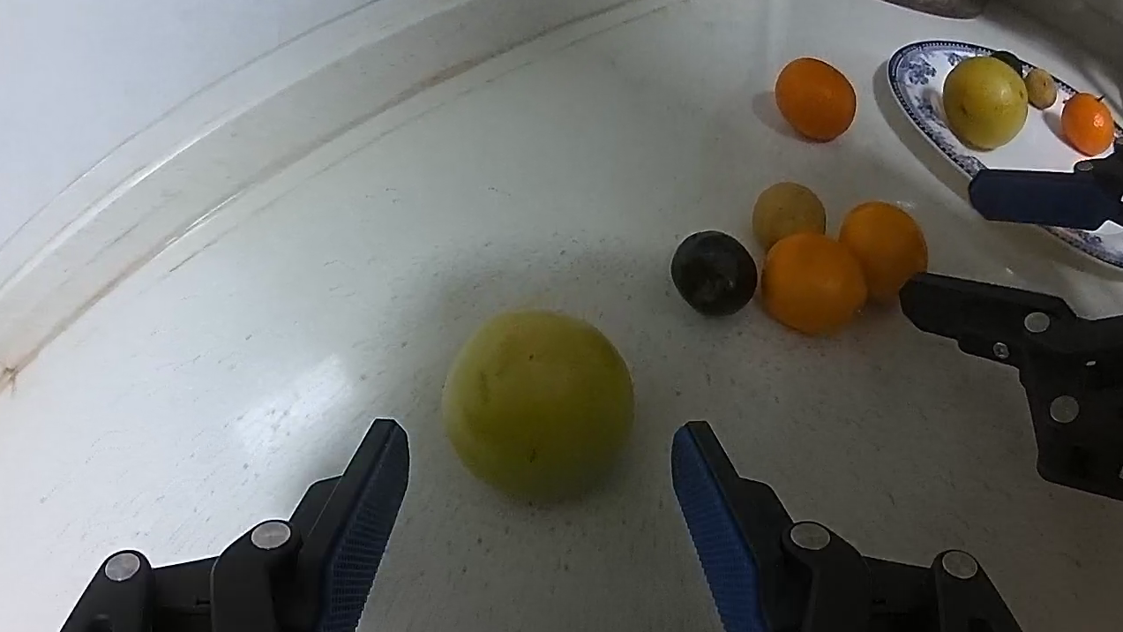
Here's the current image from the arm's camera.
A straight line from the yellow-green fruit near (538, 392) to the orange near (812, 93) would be 18.6 cm long.
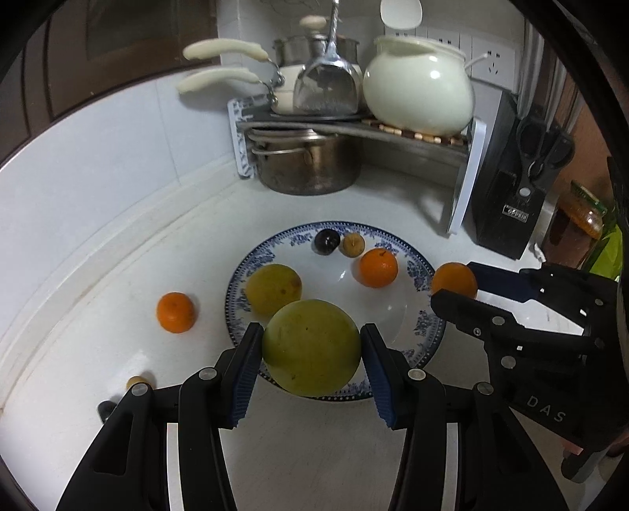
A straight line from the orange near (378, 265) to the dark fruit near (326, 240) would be 7.0 cm long.
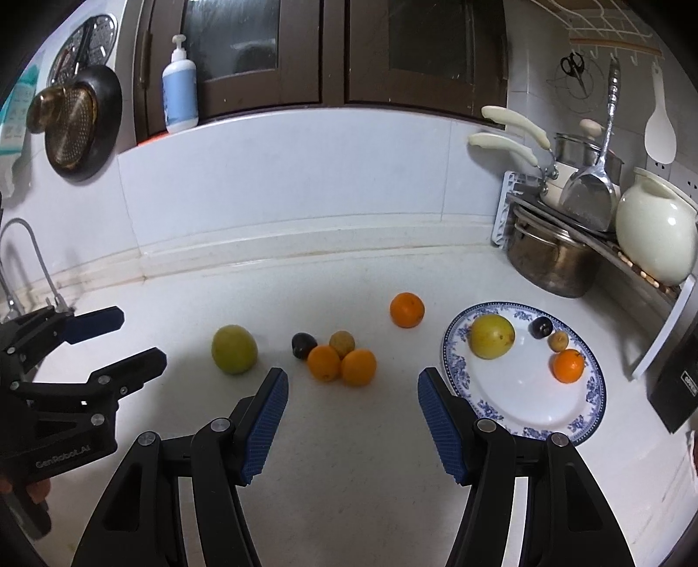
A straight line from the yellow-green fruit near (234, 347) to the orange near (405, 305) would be 18.4 cm long.
